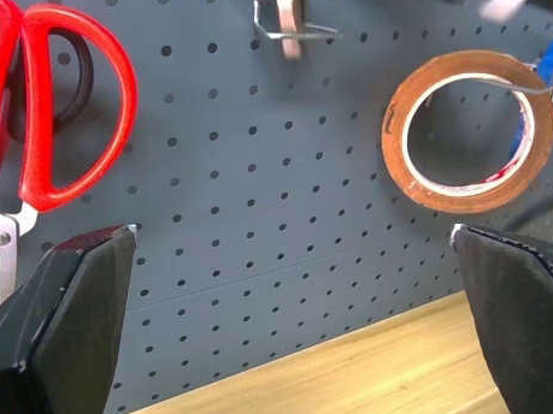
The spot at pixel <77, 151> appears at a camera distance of 0.229 m.
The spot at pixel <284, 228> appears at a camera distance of 0.321 m.
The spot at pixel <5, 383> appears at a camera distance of 0.059 m.
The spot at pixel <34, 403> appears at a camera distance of 0.062 m.
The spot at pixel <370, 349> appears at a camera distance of 0.400 m.
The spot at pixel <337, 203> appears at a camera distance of 0.333 m.
